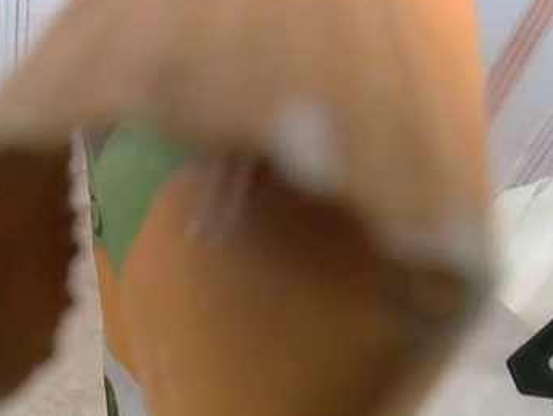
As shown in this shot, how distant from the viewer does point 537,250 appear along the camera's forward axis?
0.42 m

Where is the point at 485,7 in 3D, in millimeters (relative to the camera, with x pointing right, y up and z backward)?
(218, 210, -689)

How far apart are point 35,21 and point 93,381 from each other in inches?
12.11

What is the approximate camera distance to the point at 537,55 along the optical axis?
0.67 metres

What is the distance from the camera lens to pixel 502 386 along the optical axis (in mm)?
278

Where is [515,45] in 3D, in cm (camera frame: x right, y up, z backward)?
(24.8, 16.8, -68.3)

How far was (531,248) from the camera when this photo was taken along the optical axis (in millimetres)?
417

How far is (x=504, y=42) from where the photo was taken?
2.257 ft

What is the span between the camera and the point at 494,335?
27.6 centimetres

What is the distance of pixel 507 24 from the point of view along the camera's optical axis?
68.1cm

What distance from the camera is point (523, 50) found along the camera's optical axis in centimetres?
67.9

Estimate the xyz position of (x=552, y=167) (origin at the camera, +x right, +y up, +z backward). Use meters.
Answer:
(0.295, 0.042, -0.695)

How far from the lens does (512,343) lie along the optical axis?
270 millimetres
